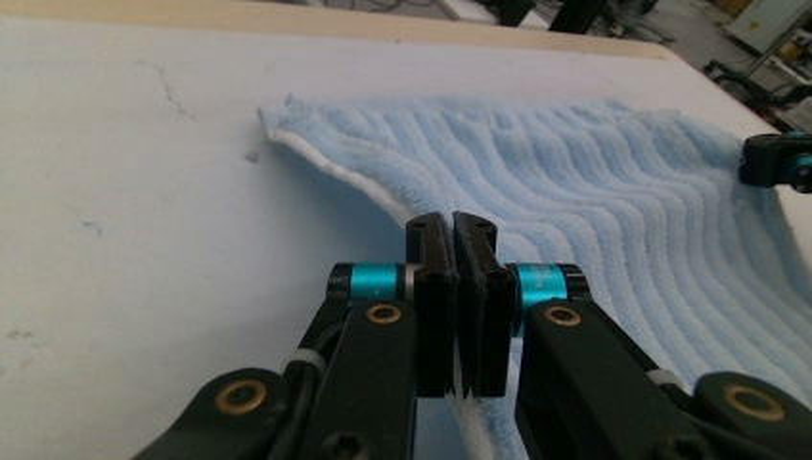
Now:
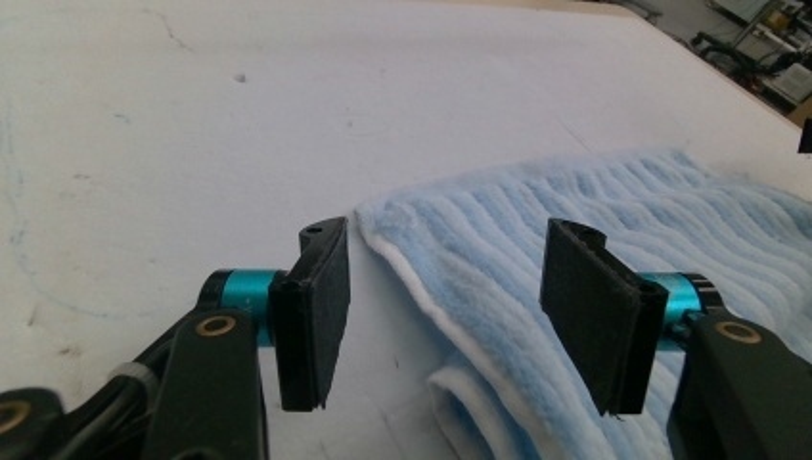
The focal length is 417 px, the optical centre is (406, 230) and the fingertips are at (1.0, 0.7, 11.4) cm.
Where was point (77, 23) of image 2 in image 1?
[51, 83]
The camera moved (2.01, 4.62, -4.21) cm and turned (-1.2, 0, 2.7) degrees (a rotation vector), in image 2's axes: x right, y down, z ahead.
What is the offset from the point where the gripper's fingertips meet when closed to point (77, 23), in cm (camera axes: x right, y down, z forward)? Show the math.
Match in image 1: (51, 83)
Lens distortion: small
With the camera's turn undone = (51, 83) rotated by (1.2, 0, -2.7) degrees = (42, 90)
Parallax in y = 90 - 23 = 67 px
Pixels from centre = 90 - 230 = -140 px
Depth = (focal length · move down - pixels from centre · move ahead) / parallax = (417 · 4.62 - (-140) · (-4.21)) / 67 = (1926.54 - 589.4) / 67 = 1337.14 / 67 = 20.0 cm
Right of the camera = (x - centre x) · depth / focal length = (77 - 406) · 20.0 / 417 = -15.8 cm
Down from the camera = (y - centre y) · depth / focal length = (23 - 230) · 20.0 / 417 = -9.9 cm
From the fingertips = (right, down, depth) - fingertips = (-15.8, -9.9, 20.0) - (1.0, 0.7, 11.4) = (-16.8, -10.6, 8.6) cm
Between the fingers? no
